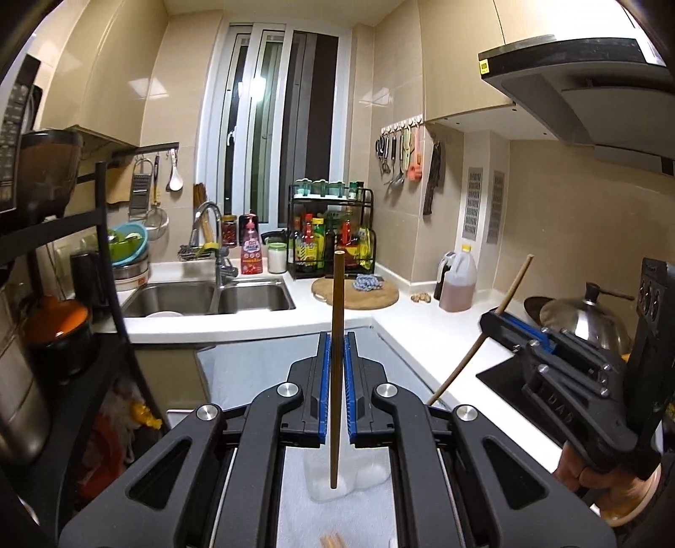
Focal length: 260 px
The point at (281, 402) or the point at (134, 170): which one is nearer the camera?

The point at (281, 402)

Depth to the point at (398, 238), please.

Roughly 107.6 cm

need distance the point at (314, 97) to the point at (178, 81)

Roughly 73.6 cm

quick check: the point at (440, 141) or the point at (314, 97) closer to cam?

The point at (440, 141)

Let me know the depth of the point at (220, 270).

Roughly 104.5 cm

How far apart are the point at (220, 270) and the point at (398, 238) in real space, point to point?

Roughly 77.9 cm

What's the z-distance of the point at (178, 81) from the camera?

Roughly 81.7 cm

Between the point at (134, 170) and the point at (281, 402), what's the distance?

Roughly 136.1 cm

